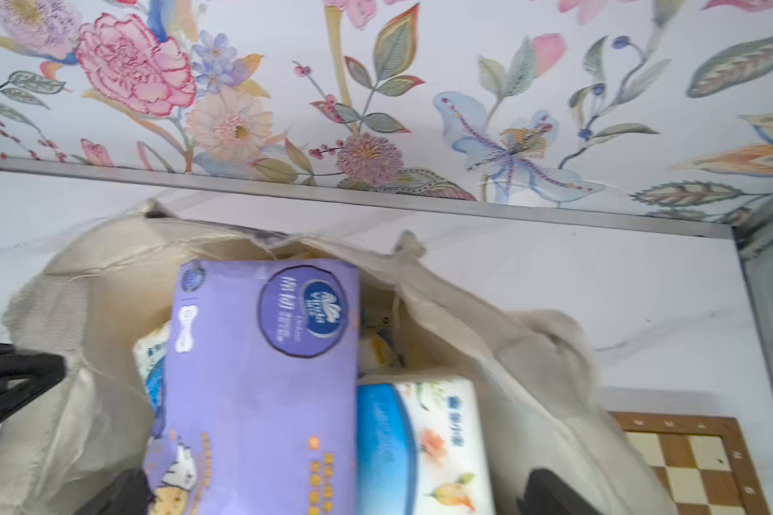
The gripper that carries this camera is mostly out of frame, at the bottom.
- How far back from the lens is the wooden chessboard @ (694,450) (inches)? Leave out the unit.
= 13.7
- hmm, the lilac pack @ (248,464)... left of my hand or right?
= left
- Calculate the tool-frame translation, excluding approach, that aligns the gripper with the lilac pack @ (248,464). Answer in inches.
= left 1.5 and down 2.3
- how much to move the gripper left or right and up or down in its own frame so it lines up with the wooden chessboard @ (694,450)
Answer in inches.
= right 12.5 and down 7.9
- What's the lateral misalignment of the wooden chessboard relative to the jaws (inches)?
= right 12.5
